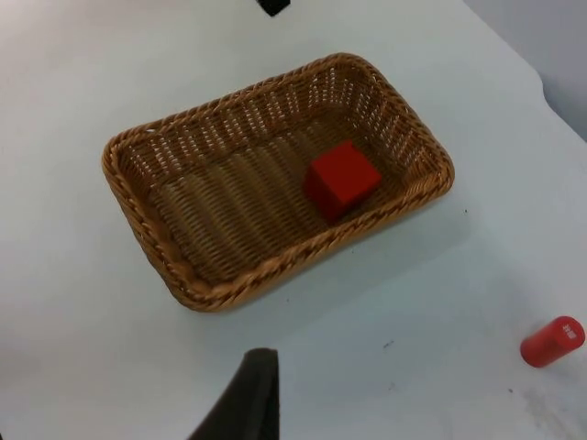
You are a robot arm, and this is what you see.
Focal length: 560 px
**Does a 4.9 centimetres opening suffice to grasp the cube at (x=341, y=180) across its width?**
nope

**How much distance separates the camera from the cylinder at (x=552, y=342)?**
47.2 centimetres

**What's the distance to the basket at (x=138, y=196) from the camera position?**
49.7 centimetres

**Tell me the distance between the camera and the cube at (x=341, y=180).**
50.9 centimetres

